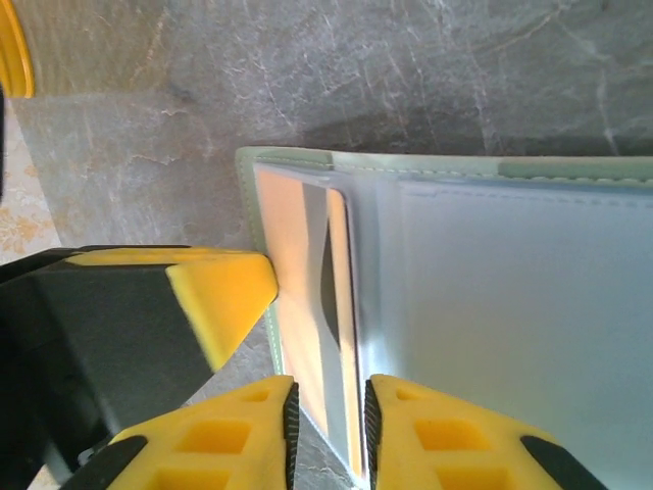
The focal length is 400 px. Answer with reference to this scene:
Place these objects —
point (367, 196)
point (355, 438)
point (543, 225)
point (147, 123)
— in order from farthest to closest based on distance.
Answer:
1. point (147, 123)
2. point (355, 438)
3. point (367, 196)
4. point (543, 225)

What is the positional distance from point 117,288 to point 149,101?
0.115 m

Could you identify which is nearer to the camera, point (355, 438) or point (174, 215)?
point (355, 438)

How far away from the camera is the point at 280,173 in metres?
0.124

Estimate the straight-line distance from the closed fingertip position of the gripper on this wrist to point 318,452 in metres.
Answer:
0.105

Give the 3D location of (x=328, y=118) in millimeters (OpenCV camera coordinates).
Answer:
(-1, -35, 112)

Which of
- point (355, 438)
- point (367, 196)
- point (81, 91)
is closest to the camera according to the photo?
point (367, 196)

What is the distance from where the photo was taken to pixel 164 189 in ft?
0.678

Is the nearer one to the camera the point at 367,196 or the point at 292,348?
the point at 367,196

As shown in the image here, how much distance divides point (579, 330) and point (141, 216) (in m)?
0.239

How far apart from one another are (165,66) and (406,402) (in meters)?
0.162

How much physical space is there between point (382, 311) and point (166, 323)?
0.200 feet

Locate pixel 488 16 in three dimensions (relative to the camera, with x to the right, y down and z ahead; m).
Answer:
(0.030, -0.043, 0.075)

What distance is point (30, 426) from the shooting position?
11.0 cm

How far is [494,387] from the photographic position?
3.55 inches

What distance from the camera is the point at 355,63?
10.0cm

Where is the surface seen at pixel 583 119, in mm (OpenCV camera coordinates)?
(45, -21, 70)

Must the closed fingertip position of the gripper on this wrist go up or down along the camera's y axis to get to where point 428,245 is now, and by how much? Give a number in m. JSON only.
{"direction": "up", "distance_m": 0.034}

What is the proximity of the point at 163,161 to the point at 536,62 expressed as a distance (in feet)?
0.570

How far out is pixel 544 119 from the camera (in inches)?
2.92

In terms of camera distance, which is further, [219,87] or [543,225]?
[219,87]

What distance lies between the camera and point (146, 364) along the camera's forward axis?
0.114m

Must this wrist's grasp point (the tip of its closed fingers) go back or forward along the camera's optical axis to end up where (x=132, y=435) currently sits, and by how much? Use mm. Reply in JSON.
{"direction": "back", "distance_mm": 30}

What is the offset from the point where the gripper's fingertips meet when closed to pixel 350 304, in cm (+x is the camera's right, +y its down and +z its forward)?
(0.5, -1.7, 2.0)

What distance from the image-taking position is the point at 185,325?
115mm

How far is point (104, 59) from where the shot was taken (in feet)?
0.687

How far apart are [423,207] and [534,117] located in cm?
2.9
